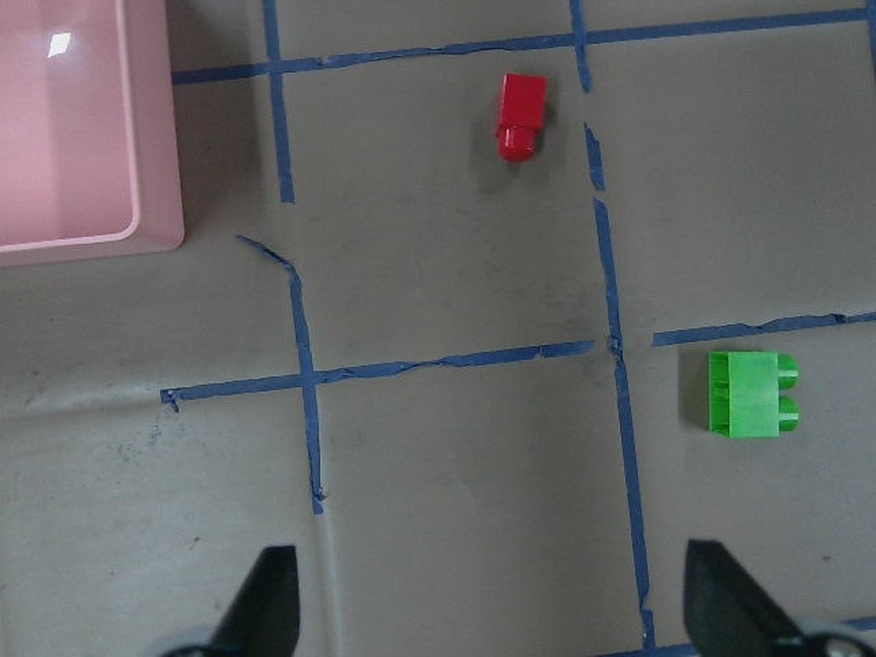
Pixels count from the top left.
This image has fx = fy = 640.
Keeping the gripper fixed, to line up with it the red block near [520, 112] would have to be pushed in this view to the left.
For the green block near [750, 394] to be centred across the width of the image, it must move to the left.
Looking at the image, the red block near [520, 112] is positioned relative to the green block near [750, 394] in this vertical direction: up.
